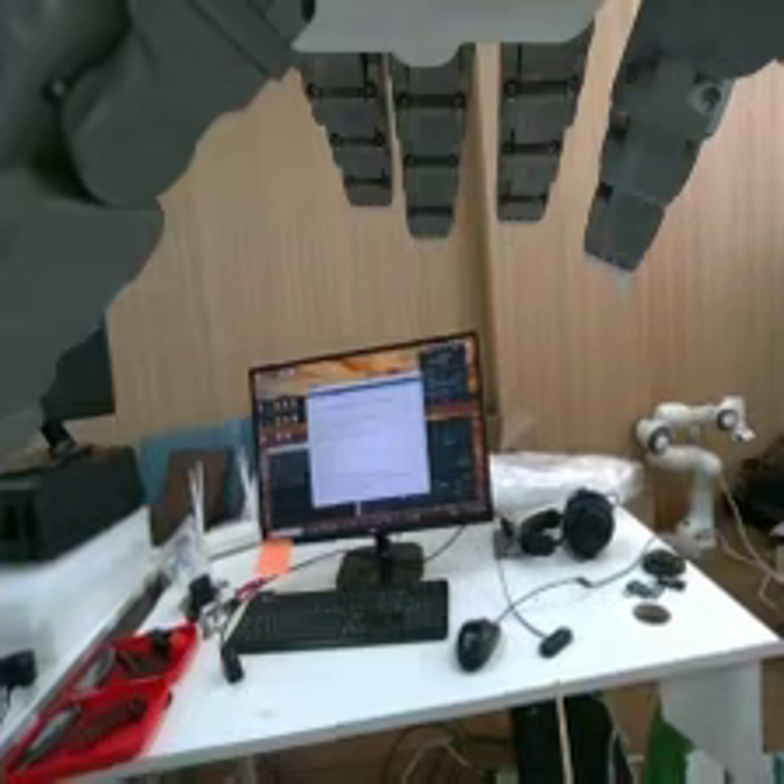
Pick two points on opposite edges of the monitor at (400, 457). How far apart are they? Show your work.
Physical size: about 51.2 cm
Edge pixels: (260, 469), (483, 451)
Apparent size = sqrt((483 - 260)^2 + (469 - 451)^2) = 224 px
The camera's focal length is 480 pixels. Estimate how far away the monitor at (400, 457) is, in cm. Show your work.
Distance = focal length * physical size / apparent size = 480 * 51.2 / 224 = 109.7 cm
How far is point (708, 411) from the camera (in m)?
2.411
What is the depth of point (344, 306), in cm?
263.2
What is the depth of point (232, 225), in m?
2.579
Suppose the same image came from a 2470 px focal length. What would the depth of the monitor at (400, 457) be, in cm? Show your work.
Distance = focal length * physical size / apparent size = 2470 * 51.2 / 224 = 564.6 cm
